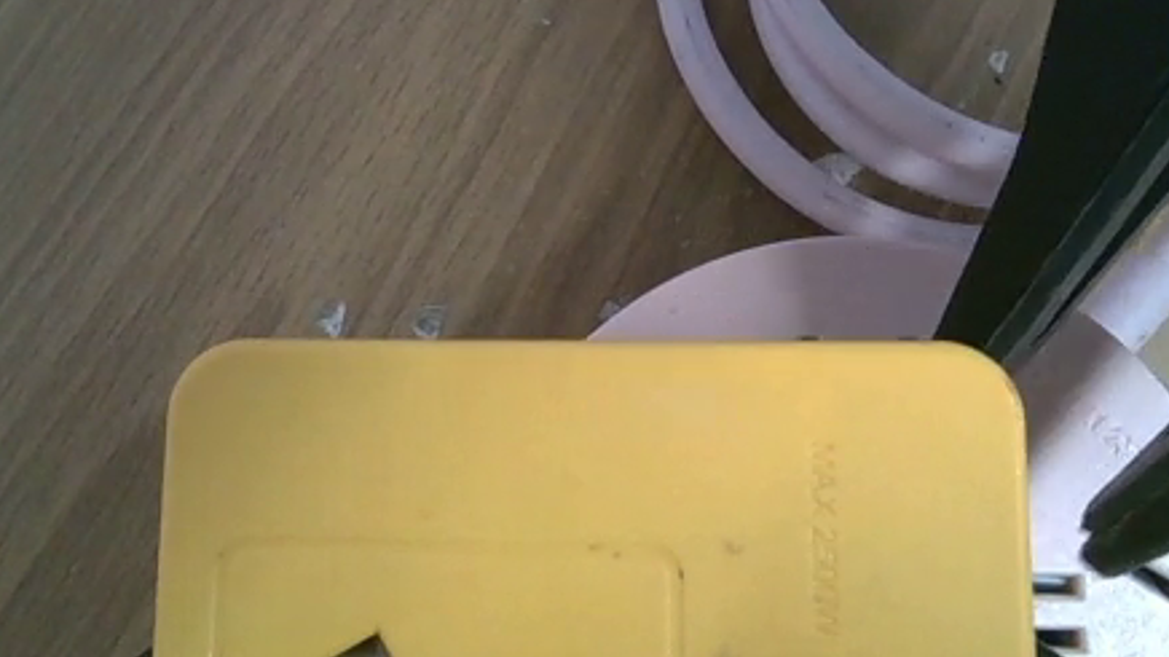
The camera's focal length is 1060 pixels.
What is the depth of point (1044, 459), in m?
0.127
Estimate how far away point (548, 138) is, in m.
0.171
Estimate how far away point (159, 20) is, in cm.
17.2
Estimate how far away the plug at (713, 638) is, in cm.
7.0
